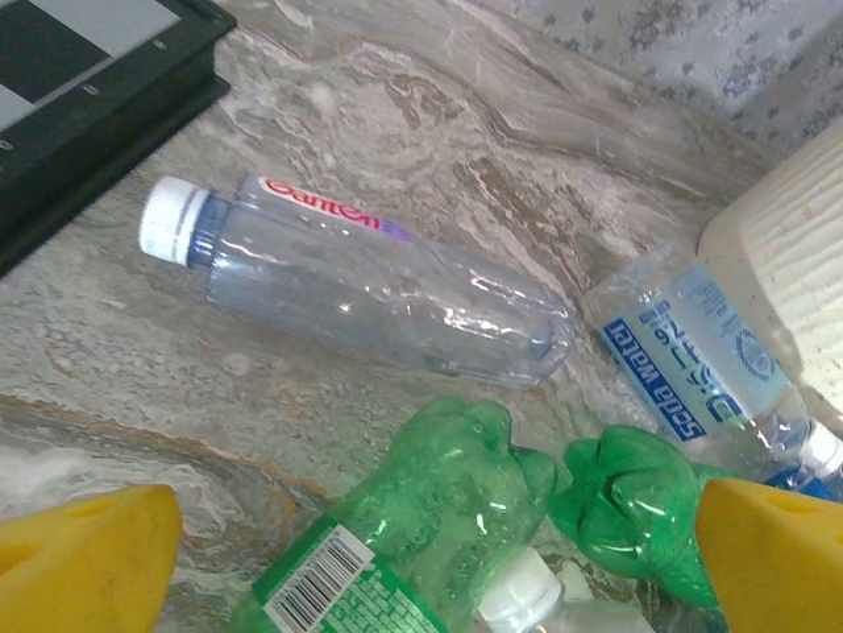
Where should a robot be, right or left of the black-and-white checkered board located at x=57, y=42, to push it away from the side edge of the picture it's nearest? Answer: left
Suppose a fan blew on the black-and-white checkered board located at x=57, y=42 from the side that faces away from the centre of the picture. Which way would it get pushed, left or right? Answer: right
